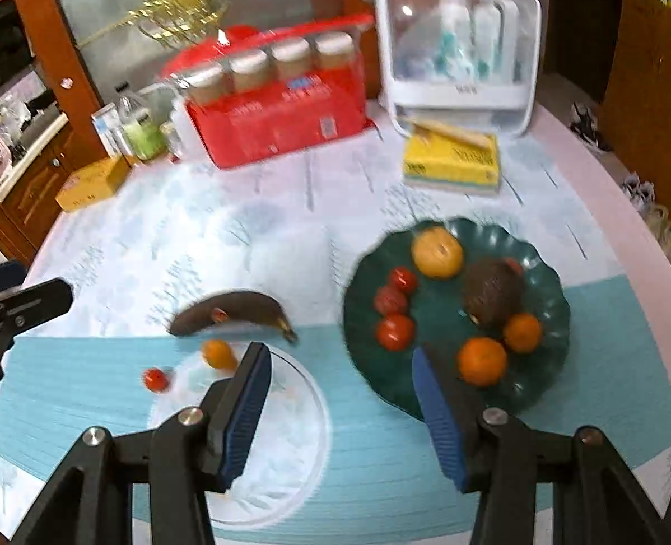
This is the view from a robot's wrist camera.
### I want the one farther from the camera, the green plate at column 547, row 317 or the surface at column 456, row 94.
the surface at column 456, row 94

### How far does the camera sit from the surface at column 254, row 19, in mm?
531 millimeters

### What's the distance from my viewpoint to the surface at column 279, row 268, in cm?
41.6 centimeters

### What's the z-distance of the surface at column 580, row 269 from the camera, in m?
0.343 meters

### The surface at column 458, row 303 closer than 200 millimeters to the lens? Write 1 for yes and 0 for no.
0

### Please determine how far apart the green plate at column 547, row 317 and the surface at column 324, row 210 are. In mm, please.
314 millimeters

